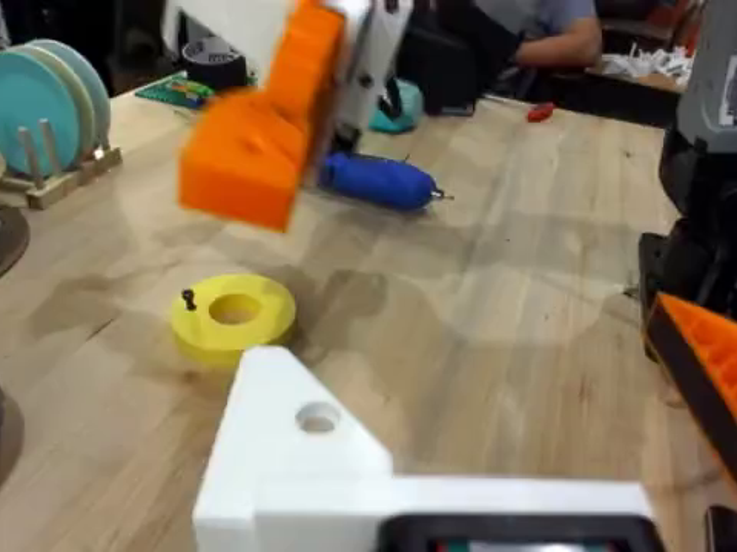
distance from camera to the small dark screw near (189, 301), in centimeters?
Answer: 40.4
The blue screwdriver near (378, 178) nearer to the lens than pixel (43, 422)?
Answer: No
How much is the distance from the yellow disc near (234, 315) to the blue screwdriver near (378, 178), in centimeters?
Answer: 22.3
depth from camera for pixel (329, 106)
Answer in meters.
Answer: 0.320
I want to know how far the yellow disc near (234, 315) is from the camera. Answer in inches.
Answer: 16.9
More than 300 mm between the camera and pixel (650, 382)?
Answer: Yes
